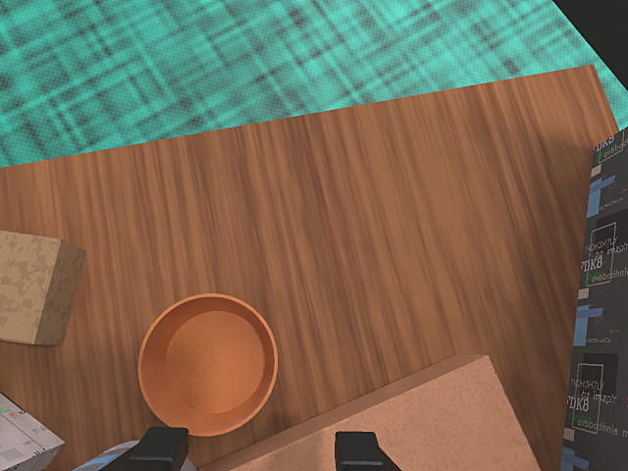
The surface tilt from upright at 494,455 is 90 deg.
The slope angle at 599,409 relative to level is 90 deg.
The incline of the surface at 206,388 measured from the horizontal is 0 deg.
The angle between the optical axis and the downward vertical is 14 deg.
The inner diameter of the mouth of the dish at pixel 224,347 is 49 millimeters.
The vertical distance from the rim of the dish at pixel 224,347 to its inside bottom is 20 millimeters.
